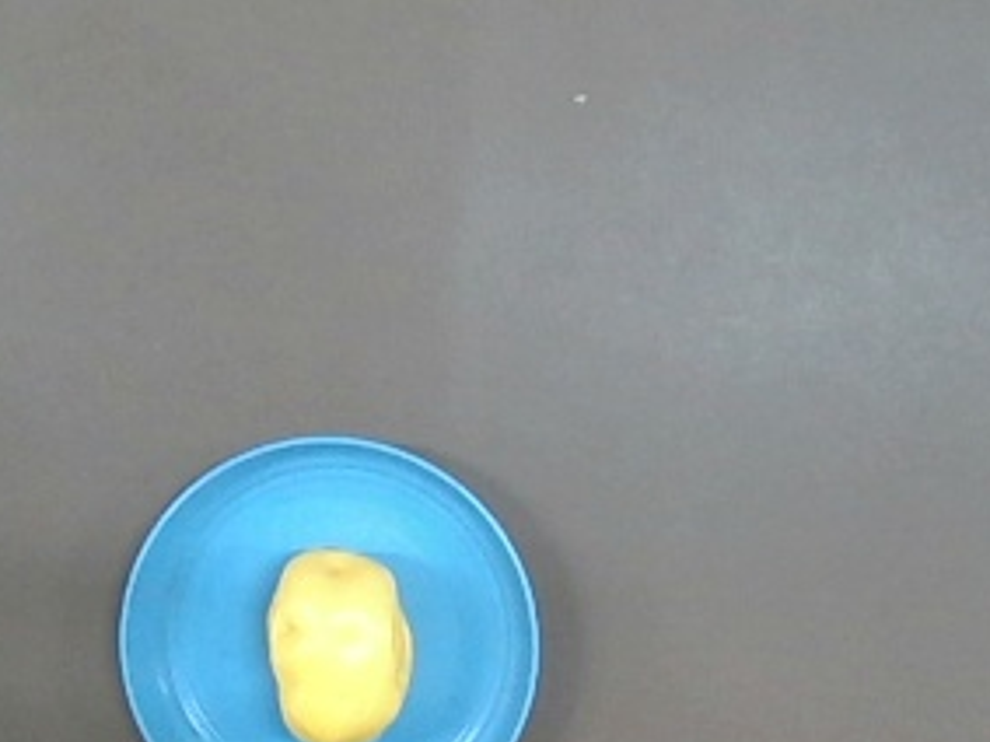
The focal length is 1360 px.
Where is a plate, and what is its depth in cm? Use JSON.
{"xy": [204, 659], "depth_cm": 65.7}
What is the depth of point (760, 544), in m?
0.653
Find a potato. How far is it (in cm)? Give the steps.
Location: (341, 649)
Edges: (271, 651), (411, 651)
Size in the image = 411 - 271 = 140 px
Actual size ~ 6.3 cm
Distance from the camera = focal length * actual size / size in the image = 1360 * 6.3 / 140 = 61.2 cm
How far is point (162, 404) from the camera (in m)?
0.653
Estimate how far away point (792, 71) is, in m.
0.634
